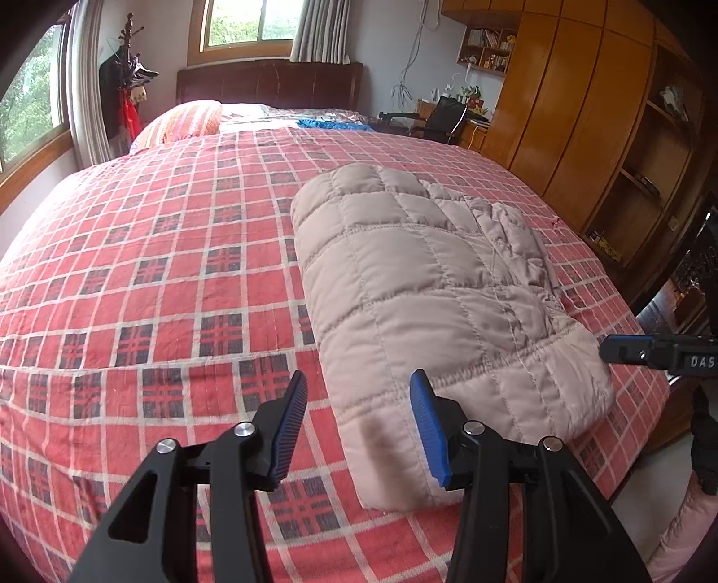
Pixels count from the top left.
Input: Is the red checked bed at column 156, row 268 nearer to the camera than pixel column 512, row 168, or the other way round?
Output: red checked bed at column 156, row 268
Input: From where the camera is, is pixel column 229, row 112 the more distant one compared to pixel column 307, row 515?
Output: Yep.
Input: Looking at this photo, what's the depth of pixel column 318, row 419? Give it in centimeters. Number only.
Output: 19.2
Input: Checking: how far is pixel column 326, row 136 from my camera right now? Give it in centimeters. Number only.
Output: 61.1
